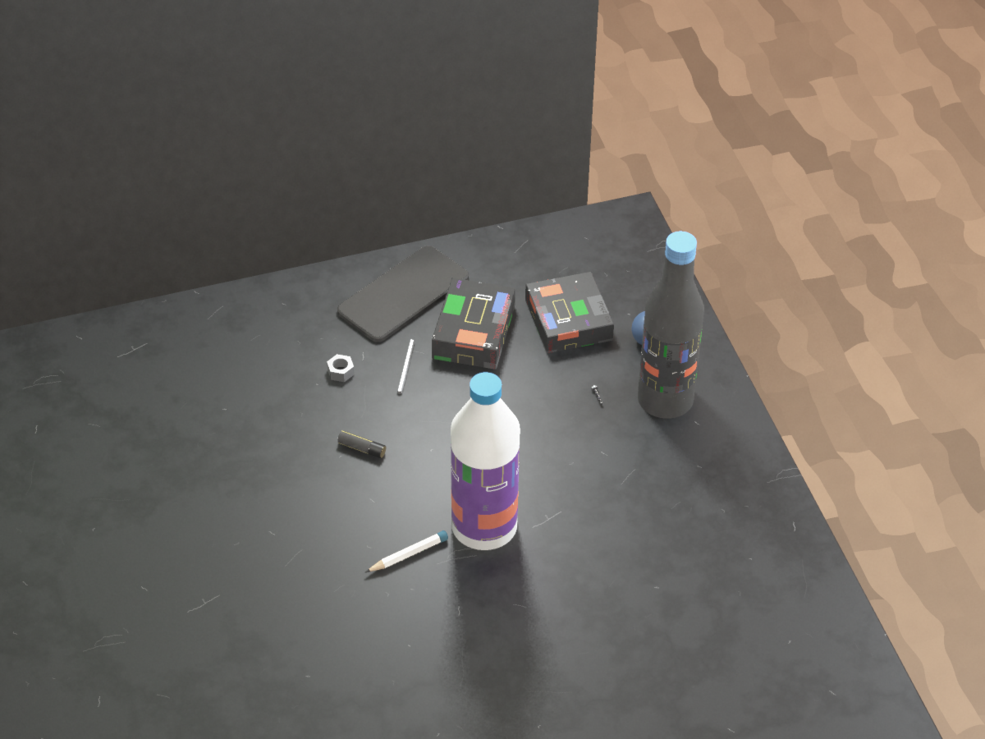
From this vantage point, how far off is the nut at (340, 363)? No need to be exact. Tell me briefly.

8 feet, roughly.

what is distance of the pencil at (410, 551) to the camera
No need to be exact. Answer in a sentence.

The camera is 7 feet from the pencil at (410, 551).

what is distance of the bottle at (671, 333) to the camera
No need to be exact. Answer in a sentence.

It's about 7 feet away.

